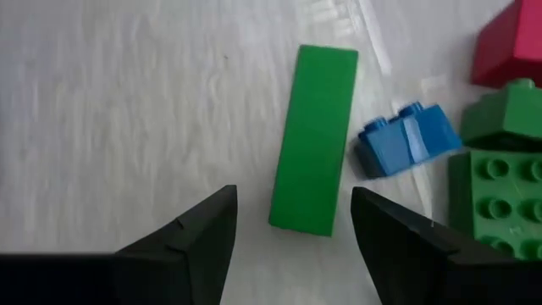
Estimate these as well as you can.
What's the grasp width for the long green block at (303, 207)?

2.9 centimetres.

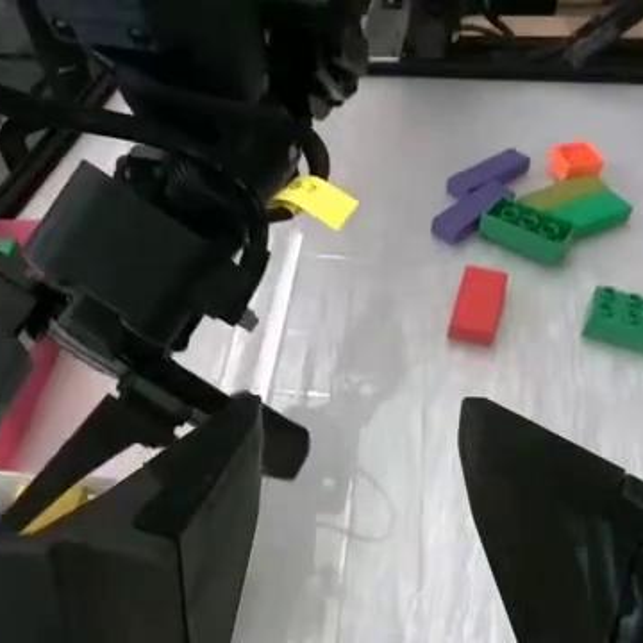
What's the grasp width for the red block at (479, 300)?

3.1 centimetres.

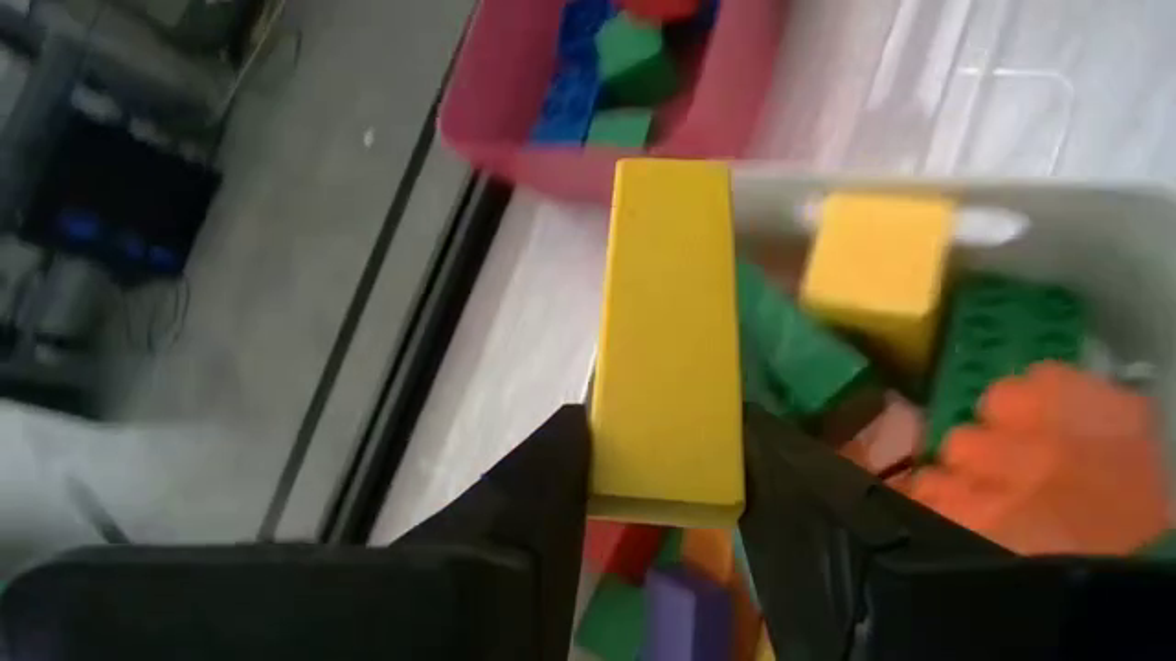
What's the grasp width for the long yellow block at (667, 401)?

2.3 centimetres.

